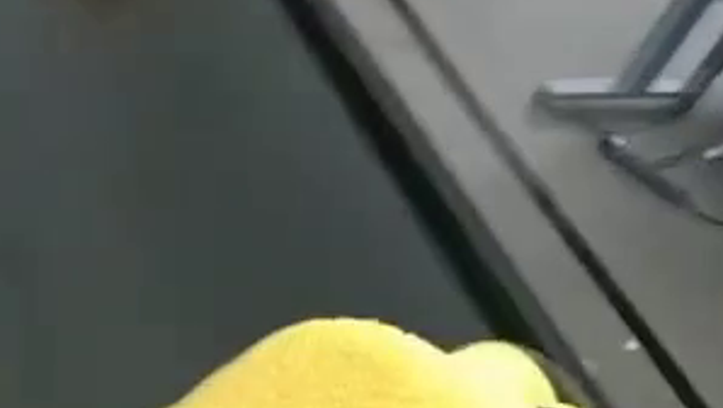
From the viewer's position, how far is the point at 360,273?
452 mm

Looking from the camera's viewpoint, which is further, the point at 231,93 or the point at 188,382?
the point at 231,93

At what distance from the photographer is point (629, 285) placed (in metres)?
1.826

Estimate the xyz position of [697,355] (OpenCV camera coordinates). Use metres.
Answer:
(0.787, 0.352, 1.736)

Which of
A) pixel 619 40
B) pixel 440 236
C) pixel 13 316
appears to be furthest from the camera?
pixel 619 40

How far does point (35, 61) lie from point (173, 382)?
0.221m

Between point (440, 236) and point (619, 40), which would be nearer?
point (440, 236)

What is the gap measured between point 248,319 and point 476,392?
0.330 metres

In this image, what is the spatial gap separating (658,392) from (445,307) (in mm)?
1355

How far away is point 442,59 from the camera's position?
221.1 cm

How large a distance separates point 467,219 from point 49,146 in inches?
9.38

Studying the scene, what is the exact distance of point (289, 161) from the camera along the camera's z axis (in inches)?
19.59

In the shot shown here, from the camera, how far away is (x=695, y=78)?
244.4 cm

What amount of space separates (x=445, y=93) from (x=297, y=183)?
165.1 cm

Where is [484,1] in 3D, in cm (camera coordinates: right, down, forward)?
(39.3, -63.0, 253.2)

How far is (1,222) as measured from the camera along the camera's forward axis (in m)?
0.398

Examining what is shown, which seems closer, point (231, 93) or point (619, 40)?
point (231, 93)

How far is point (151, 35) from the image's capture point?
0.534 meters

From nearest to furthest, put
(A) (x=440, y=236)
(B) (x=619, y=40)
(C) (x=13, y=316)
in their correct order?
1. (C) (x=13, y=316)
2. (A) (x=440, y=236)
3. (B) (x=619, y=40)

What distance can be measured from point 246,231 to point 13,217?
4.47 inches

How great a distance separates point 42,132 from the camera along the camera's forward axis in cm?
44.6

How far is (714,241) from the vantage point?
2.078m

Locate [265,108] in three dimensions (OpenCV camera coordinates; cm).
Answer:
(-5.9, -6.0, 52.5)
